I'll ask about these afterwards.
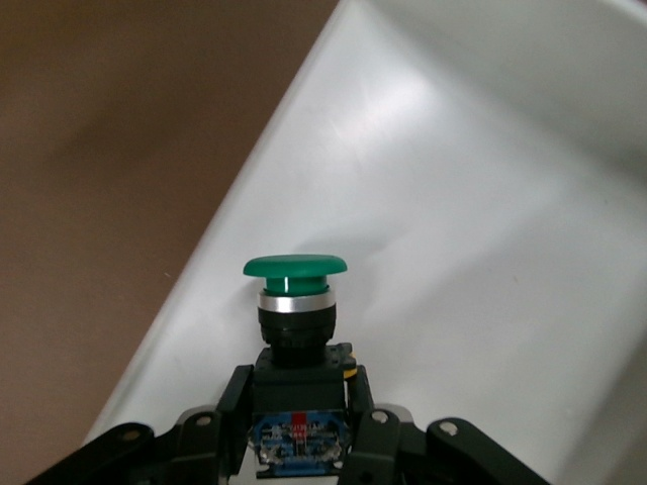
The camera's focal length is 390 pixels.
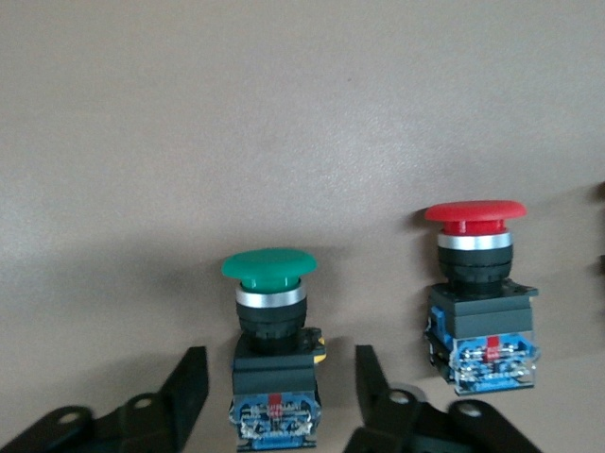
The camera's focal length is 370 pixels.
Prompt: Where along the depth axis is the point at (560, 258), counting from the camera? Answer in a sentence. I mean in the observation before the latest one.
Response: The range from the camera to the point at (560, 258) is 18 cm.

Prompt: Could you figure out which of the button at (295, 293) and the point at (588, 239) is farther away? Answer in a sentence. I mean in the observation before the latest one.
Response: Of the button at (295, 293) and the point at (588, 239), the one with the larger depth is the point at (588, 239).

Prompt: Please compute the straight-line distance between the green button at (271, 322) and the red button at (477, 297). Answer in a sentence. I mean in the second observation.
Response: The actual distance between the green button at (271, 322) and the red button at (477, 297) is close to 8 cm.

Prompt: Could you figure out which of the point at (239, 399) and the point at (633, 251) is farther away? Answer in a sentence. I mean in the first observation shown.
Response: From the camera's viewpoint, the farther of the point at (239, 399) and the point at (633, 251) is the point at (633, 251).

